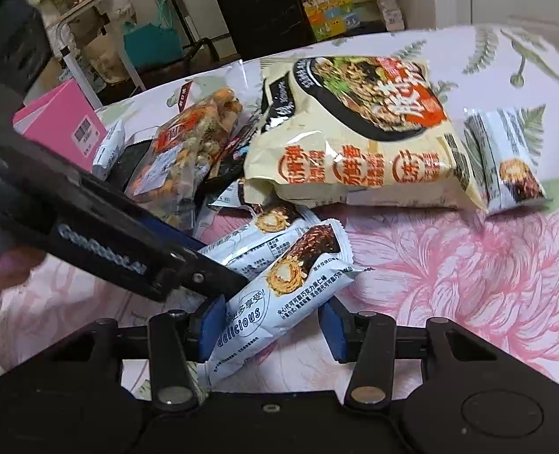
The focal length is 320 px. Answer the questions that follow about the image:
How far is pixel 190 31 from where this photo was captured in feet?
4.43

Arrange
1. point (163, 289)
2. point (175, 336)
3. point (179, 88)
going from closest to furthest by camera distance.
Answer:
point (175, 336)
point (163, 289)
point (179, 88)

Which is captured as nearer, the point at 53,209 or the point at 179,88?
the point at 53,209

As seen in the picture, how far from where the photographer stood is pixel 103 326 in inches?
3.13

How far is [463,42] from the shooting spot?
1.041ft

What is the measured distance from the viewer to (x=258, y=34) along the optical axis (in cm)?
134.7

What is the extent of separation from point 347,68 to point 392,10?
1.51m

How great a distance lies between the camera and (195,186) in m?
0.23

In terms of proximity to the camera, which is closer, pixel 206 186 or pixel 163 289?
pixel 163 289

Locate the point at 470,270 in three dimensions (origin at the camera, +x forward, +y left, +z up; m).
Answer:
(0.161, -0.107, -0.024)

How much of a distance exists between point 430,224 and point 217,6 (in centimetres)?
166.8

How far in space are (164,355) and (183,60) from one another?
1.56 meters

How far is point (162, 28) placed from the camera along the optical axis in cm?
127.4

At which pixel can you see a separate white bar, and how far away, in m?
(275, 309), 0.136 m

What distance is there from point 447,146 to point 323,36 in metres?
1.56

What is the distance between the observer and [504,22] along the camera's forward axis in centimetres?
82.5

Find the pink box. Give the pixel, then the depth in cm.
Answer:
(65, 124), 32.5 cm

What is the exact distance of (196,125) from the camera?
0.25 m

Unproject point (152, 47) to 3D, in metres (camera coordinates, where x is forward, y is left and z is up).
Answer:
(1.285, 0.587, 0.837)
